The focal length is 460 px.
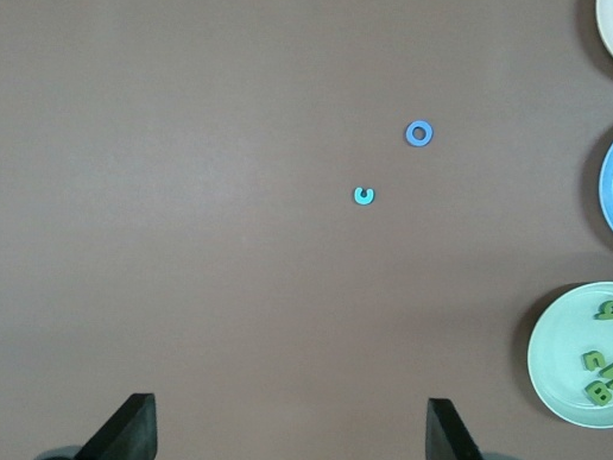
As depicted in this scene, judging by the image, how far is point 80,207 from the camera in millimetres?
649

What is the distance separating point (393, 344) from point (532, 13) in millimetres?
471

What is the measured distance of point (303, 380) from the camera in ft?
2.099

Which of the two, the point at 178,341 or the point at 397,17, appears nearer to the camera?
the point at 397,17

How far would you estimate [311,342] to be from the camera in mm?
636

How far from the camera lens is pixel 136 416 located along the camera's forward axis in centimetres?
13.4

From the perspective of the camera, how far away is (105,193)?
0.646 meters

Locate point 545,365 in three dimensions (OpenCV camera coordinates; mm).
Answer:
(324, 183, 603)

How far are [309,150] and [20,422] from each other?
57.7 centimetres

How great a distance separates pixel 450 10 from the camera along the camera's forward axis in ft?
1.966

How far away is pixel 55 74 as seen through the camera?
0.642 m

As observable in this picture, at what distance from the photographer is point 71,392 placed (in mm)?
665

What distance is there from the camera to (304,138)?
622 mm

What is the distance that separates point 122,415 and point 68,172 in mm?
599

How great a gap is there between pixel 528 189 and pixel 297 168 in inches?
12.15

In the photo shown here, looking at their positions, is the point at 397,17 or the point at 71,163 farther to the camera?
the point at 71,163

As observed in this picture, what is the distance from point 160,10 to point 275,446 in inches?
24.44

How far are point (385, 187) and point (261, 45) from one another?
0.249 meters

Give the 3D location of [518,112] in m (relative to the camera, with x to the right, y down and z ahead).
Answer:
(0.279, -0.155, 0.599)

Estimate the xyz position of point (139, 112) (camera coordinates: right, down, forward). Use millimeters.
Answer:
(-226, -159, 636)

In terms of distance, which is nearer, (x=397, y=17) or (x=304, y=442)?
(x=397, y=17)
